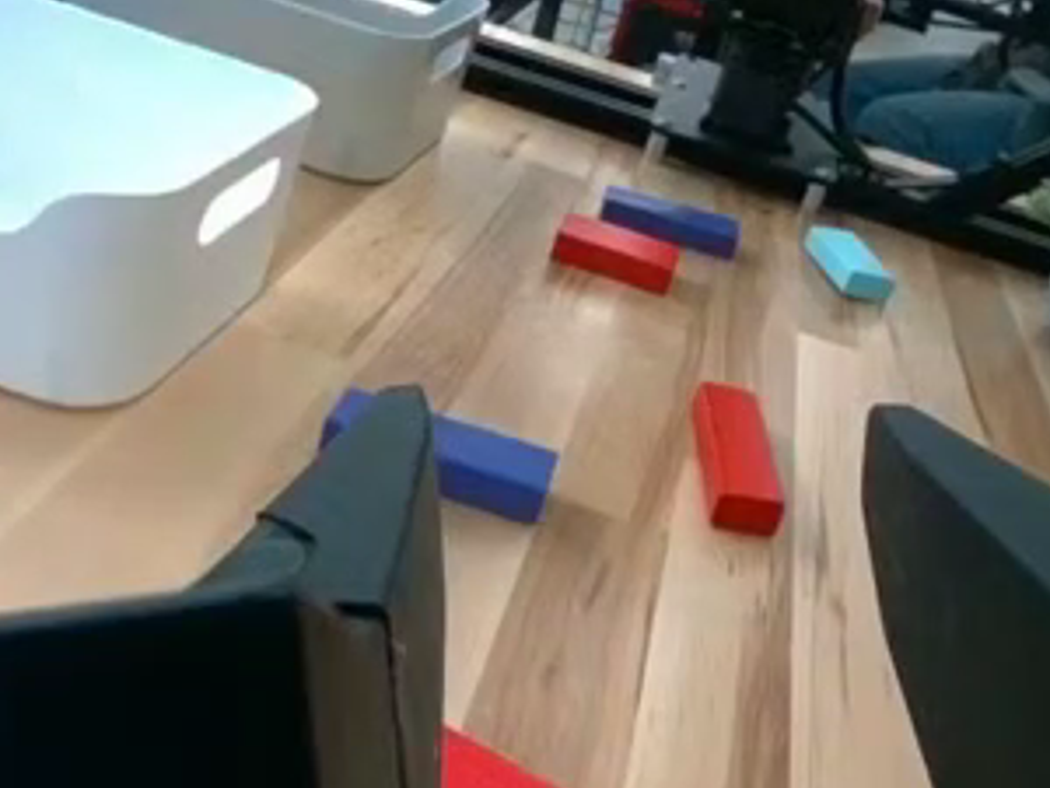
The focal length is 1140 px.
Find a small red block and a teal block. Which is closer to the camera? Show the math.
Small red block: at (596, 243), depth ≈ 55.7 cm
Teal block: at (845, 257), depth ≈ 63.5 cm
Compare the depths: 55.7 < 63.5
Closer to the camera: small red block
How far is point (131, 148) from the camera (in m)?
0.46
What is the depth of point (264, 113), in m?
0.44
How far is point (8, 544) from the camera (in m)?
0.30
